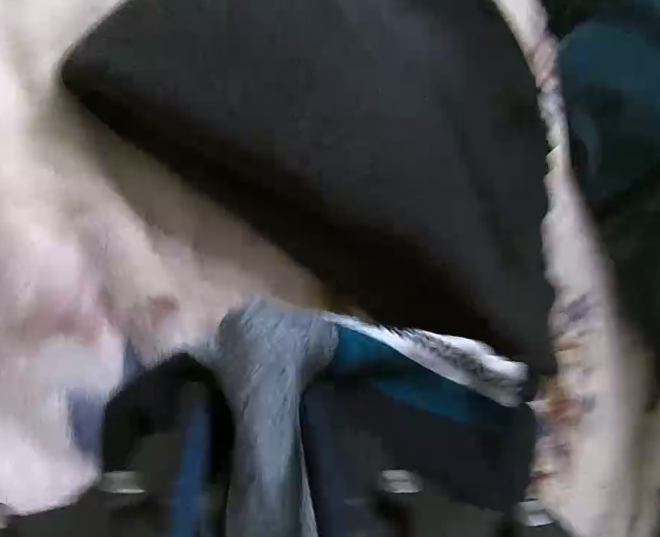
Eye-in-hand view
Which of point x=247, y=229 and point x=68, y=458 is the camera farther from? Format: JSON
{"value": "point x=247, y=229"}

Figure out whether point x=623, y=236 or point x=187, y=282 is nearer the camera. Format: JSON
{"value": "point x=187, y=282"}

What depth would a depth sensor at the camera report for point x=61, y=76 in m? Roughly is fine. Format: JSON
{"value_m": 0.11}

Quick check: how far is point x=486, y=317 from point x=68, y=458 in m? Roughly is fine. Format: JSON
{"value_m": 0.16}

Is point x=486, y=317 less than 0.09m out from the lens? Format: JSON
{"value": false}

